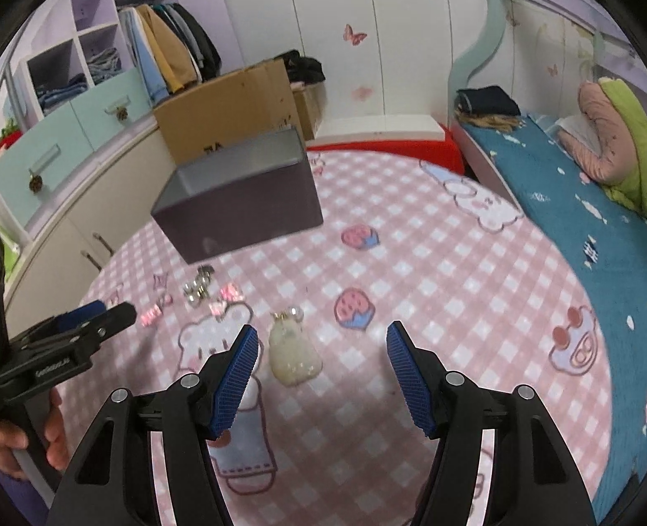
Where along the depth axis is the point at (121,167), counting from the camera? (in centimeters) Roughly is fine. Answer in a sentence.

The depth of the point at (121,167) is 62 cm.

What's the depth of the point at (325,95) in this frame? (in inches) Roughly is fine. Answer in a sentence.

Relative to the camera, the point at (325,95) sits at a depth of 49 in.

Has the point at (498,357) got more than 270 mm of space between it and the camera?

no

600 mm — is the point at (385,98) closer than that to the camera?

no

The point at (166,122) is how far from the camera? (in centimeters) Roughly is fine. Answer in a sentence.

Looking through the camera, the point at (166,122) is about 71 cm away.

